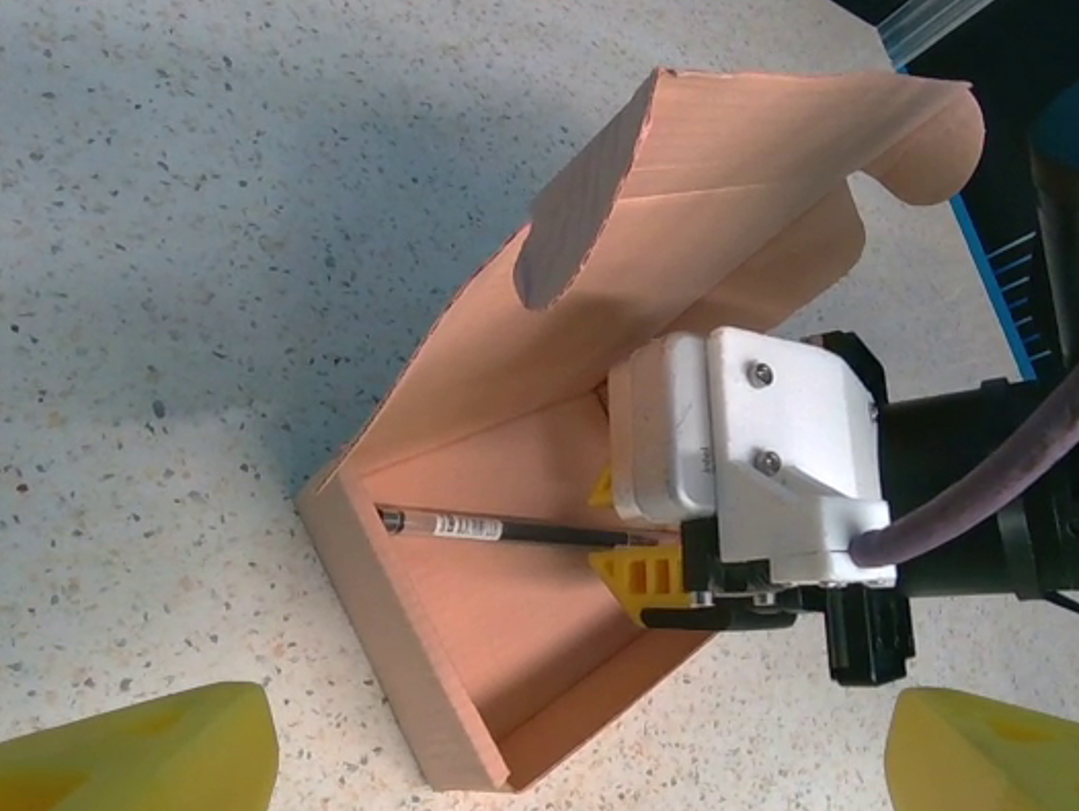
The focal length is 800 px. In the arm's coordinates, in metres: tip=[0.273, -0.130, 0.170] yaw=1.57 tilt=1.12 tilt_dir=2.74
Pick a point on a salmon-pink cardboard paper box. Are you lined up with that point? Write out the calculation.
Salmon-pink cardboard paper box: pixel (702, 216)
Spot straight below the gripper: (190, 794)
Gap right in the image ≈ 0.055 m
Gap up in the image ≈ 0.128 m
Image right, in the arm's axes = (cos(yaw), sin(yaw)) = (cos(1.57), sin(1.57)) = (0.001, 1.000)
Image up, in the arm's axes = (-sin(yaw), cos(yaw)) = (-1.000, 0.001)
Move = gap right × image right + gap up × image up = 0.055 × (0.001, 1.000) + 0.128 × (-1.000, 0.001) = (-0.128, 0.055) m
New position = tip + move = (0.273, -0.130) + (-0.128, 0.055) = (0.145, -0.075) m
Length of the move = √((-0.128)² + 0.055²) = 0.139 m
Lined up (within 0.02 m)? 0.139 ≥ 0.02, so no
